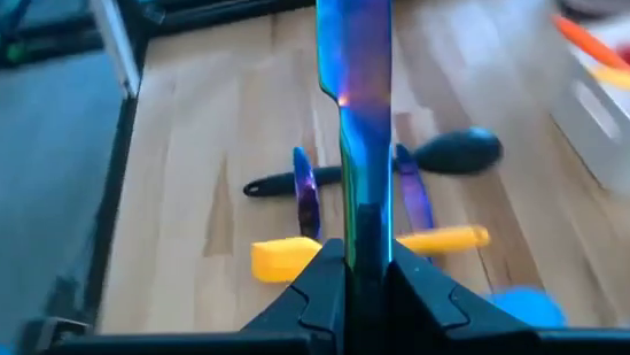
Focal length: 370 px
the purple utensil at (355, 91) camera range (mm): 89
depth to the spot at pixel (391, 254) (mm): 89
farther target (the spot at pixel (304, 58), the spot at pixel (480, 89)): spot at pixel (304, 58)
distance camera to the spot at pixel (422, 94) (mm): 423
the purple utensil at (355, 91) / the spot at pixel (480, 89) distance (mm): 378
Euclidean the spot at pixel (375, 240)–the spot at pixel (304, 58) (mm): 436
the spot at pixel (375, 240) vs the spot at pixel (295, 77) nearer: spot at pixel (375, 240)
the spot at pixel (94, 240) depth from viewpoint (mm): 403
